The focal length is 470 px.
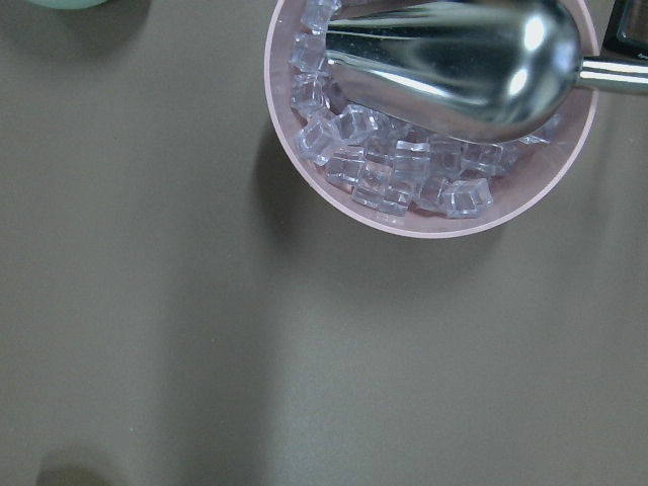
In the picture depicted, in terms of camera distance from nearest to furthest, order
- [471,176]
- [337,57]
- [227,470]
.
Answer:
[337,57], [471,176], [227,470]

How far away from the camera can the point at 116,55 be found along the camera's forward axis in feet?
1.207

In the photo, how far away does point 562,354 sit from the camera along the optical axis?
0.368 meters

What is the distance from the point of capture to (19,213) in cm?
36.7

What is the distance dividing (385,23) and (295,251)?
17.5 centimetres

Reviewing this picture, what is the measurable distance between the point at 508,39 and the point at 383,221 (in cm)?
12.3

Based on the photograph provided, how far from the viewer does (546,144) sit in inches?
11.86

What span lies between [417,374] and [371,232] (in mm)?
117

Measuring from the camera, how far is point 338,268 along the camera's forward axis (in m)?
0.368

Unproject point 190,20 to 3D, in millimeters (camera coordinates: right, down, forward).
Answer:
(-106, -174, 368)

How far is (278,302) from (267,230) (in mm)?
57

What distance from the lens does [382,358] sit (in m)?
0.368

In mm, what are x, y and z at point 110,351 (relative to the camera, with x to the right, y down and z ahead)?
(-168, 87, 367)

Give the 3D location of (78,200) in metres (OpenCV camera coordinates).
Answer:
(-0.194, -0.032, 0.367)

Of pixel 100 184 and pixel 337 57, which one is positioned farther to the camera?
pixel 100 184

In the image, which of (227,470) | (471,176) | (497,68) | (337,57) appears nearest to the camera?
(497,68)

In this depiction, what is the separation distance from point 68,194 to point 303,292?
0.200m

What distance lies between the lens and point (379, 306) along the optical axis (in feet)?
1.207

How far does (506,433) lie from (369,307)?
147 millimetres

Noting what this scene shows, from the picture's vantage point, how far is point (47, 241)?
367 millimetres

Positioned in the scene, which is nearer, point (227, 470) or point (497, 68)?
point (497, 68)

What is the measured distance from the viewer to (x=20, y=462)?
0.365 metres
